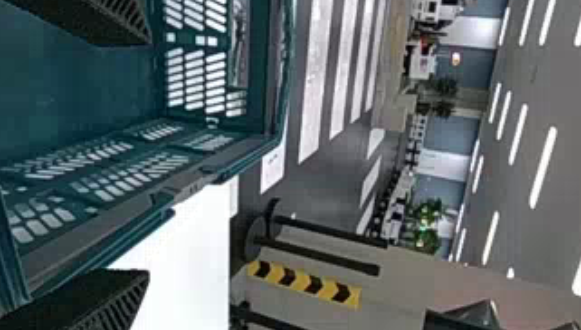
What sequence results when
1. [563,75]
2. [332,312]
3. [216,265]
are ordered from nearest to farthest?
[216,265], [332,312], [563,75]

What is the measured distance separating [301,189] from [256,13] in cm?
330.5

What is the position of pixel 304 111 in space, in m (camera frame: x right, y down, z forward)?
(0.122, -0.449, 3.292)

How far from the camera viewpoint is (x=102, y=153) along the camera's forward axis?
343 mm

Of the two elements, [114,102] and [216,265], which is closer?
[114,102]

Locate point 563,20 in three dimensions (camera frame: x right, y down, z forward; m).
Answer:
(4.366, -2.303, 6.100)

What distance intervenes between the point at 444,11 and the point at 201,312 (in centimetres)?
963.2

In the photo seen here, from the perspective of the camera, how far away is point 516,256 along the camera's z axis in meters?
6.126

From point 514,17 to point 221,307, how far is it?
12701mm

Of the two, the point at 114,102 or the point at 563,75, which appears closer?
the point at 114,102

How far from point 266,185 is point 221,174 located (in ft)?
8.320

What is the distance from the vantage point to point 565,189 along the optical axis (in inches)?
183.48

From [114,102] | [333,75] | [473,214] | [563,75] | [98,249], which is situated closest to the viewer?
[98,249]

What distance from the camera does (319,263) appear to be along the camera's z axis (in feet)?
9.145

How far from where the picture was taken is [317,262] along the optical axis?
2.797m

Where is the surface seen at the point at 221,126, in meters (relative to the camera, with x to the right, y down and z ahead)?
(-0.076, -0.043, 0.436)

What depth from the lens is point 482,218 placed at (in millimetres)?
9665

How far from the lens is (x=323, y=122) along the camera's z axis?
3.866 m

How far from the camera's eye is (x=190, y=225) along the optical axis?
585 millimetres

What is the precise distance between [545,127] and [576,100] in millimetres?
1204

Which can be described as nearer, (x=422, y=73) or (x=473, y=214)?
(x=422, y=73)

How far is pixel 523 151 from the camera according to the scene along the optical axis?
7.078m

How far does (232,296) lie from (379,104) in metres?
4.811
